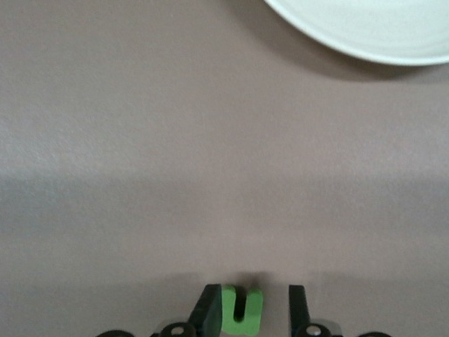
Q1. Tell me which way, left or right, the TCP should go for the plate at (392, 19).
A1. right

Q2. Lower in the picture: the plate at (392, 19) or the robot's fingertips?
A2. the robot's fingertips

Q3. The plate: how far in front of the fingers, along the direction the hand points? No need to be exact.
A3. about 35 mm

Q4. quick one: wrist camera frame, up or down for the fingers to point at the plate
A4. up

